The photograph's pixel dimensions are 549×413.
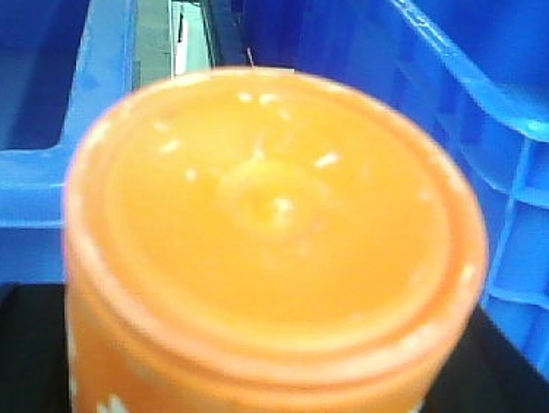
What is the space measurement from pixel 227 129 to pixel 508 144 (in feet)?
0.728

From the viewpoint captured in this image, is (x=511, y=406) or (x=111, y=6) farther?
(x=111, y=6)

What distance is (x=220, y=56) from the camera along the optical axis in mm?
668

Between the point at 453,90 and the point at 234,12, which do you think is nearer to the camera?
the point at 453,90

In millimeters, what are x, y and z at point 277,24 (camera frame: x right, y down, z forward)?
(3, -166, 653)

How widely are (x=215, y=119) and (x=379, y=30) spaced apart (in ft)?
1.134

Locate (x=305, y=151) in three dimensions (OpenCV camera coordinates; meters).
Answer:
(0.004, -0.007, 0.087)

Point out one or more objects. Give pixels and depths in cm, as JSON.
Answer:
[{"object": "orange cylinder", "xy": [273, 226], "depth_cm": 8.0}]

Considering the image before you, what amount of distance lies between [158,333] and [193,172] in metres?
0.019

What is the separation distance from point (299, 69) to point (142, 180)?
553 mm

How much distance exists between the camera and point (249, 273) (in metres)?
0.075

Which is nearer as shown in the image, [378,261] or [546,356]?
[378,261]

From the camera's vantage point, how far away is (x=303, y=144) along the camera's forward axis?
88mm

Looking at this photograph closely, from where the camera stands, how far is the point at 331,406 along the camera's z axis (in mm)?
74

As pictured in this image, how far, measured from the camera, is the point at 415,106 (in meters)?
0.366

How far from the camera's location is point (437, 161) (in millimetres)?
89

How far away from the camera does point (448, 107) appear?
328 mm

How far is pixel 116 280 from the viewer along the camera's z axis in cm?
7.3
